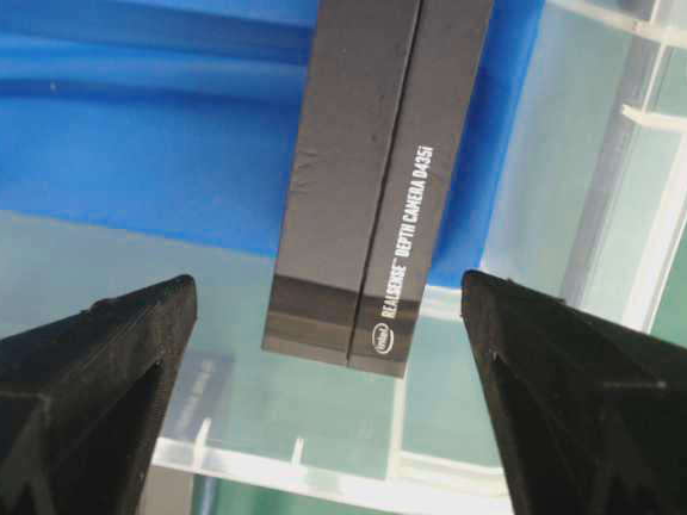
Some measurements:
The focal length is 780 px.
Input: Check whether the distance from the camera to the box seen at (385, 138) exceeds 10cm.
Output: yes
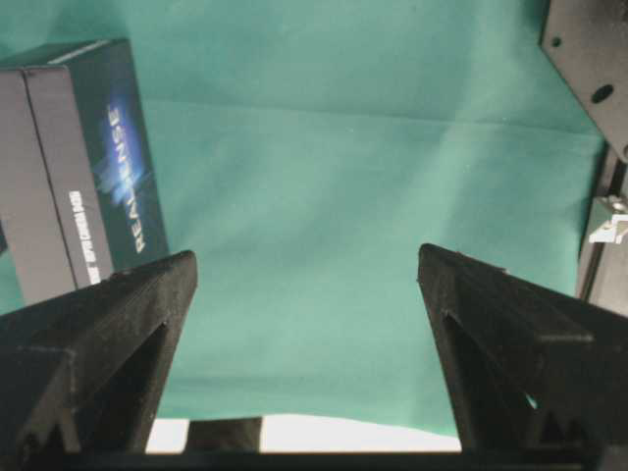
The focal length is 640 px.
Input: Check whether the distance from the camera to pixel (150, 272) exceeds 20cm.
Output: no
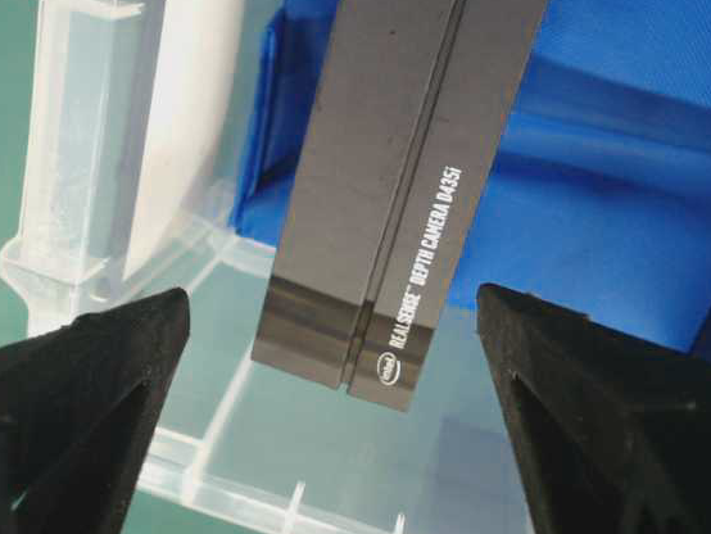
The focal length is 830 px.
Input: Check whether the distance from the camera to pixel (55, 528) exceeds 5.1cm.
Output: yes
